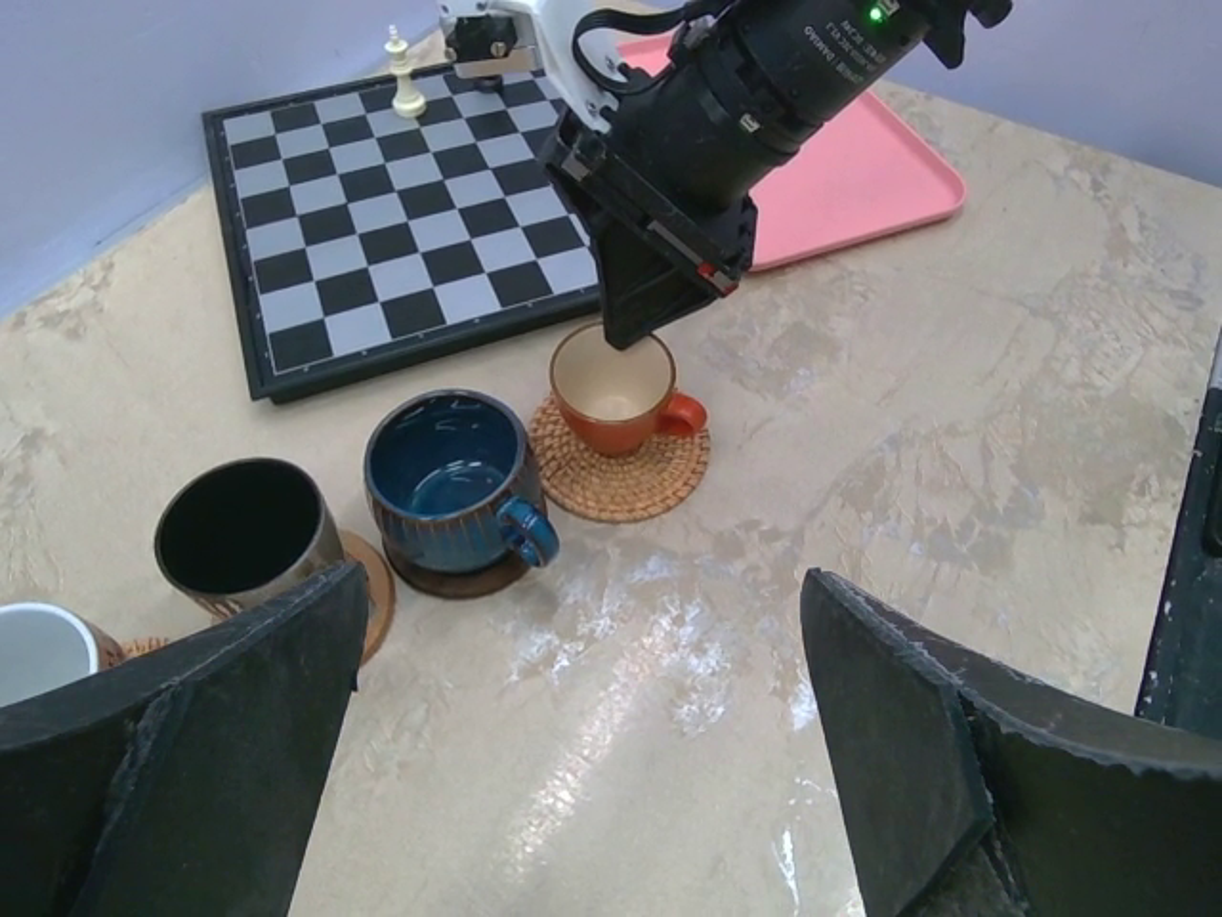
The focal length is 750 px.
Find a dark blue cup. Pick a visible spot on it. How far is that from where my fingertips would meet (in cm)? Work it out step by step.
Where the fingertips would meet: at (581, 588), depth ≈ 14.8 cm
Dark blue cup: at (451, 467), depth ≈ 40.8 cm
Ahead = object depth − fingertip depth = 40.8 − 14.8 = 26.0 cm
Right of the fingertips ≈ -8.6 cm
Down from the fingertips ≈ -2.3 cm
Distance = √(ahead² + right² + down²) = √(26.0² + (-8.6)² + (-2.3)²) = 27.5 cm
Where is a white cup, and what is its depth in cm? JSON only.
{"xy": [52, 648], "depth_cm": 29.2}
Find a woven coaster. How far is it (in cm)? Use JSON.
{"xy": [642, 486], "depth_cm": 42.1}
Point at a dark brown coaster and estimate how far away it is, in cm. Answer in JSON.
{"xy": [478, 583], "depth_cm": 38.5}
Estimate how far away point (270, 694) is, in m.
0.105
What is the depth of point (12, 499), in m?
0.415
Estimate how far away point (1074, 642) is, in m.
0.379
